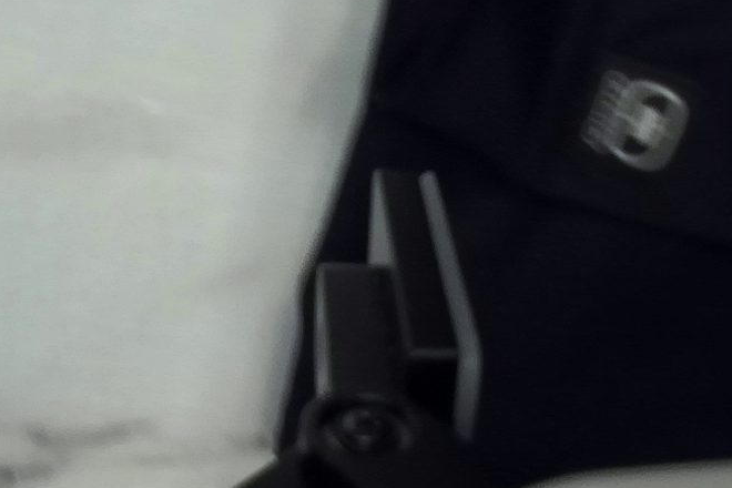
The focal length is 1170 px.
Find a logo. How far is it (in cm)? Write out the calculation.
Position in the image: (641, 111)
Edges: (622, 161), (652, 81)
Size in the image = sqrt((652 - 622)^2 + (161 - 81)^2) = 85 px
Real size: about 1.7 cm
Distance from the camera = focal length * real size / size in the image = 1170 * 1.7 / 85 = 23.4 cm
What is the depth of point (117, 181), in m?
0.233
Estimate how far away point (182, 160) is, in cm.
23.4
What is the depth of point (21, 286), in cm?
24.1
